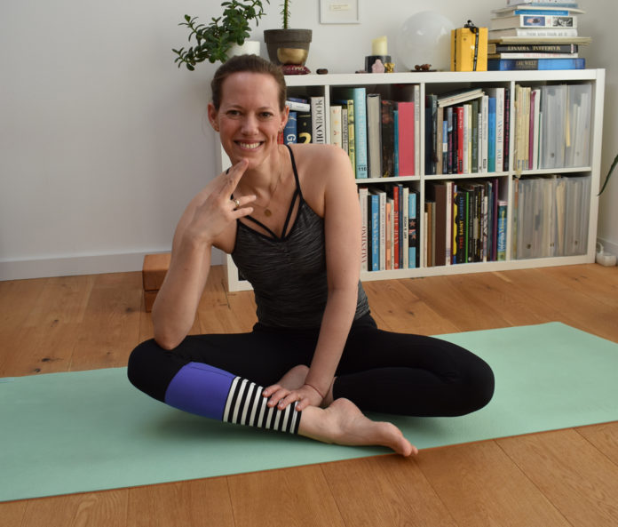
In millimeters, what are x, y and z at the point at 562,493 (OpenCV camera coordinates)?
(467, 424, 1303)

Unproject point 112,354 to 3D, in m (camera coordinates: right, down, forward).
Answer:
(-0.60, 0.27, 2.14)

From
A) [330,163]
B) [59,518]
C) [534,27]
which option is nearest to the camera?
[59,518]

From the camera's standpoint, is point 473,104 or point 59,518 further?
point 473,104

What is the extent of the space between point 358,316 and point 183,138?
1.70 m

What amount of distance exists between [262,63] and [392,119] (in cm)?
145

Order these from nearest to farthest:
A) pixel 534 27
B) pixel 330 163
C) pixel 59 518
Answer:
pixel 59 518
pixel 330 163
pixel 534 27

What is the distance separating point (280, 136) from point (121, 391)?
1272mm

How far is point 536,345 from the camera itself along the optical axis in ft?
6.80

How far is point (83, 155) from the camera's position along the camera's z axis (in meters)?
3.05

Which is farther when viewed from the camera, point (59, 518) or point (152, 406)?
point (152, 406)

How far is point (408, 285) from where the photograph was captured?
111 inches

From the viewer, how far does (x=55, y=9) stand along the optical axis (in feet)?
9.46

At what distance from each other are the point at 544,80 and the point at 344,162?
1.80m

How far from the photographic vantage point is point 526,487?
1329mm

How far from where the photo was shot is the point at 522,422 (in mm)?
1577

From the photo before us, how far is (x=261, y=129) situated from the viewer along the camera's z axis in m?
1.46

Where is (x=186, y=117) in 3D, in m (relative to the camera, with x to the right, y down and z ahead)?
(-0.54, -0.64, 3.08)

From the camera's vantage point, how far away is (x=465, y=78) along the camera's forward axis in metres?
2.84

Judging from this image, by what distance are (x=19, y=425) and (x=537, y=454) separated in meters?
1.16

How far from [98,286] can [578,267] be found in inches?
80.2

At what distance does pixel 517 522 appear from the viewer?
1.22 metres

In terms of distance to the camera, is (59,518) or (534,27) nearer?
(59,518)
